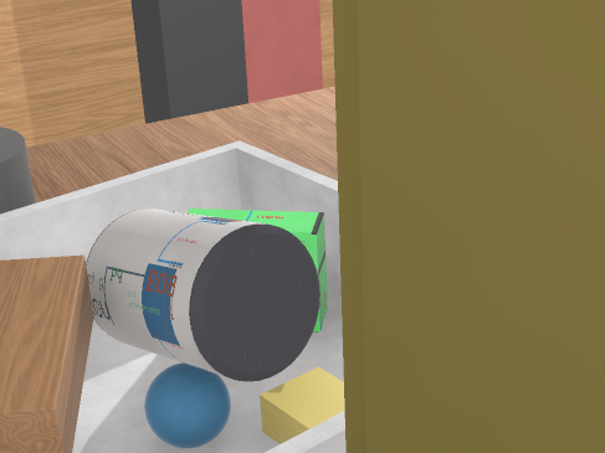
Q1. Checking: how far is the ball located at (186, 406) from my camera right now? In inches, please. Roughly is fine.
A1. 20 inches.

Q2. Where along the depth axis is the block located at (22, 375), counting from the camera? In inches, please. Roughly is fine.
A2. 17 inches.

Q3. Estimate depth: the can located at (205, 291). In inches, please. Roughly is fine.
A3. 19 inches.

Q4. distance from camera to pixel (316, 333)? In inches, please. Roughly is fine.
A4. 25 inches.

